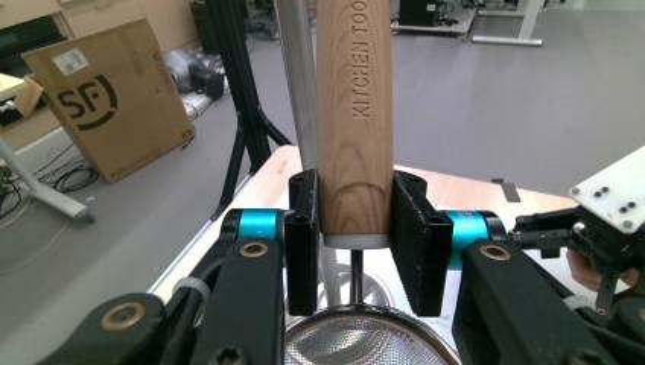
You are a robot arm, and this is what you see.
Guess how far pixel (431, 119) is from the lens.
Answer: about 182.8 cm
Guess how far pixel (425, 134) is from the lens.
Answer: about 172.8 cm
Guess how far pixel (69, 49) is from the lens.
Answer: about 130.4 cm
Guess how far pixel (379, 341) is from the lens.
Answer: about 8.3 cm
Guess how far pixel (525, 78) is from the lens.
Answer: about 209.4 cm
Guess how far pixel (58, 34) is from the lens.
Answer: about 201.6 cm
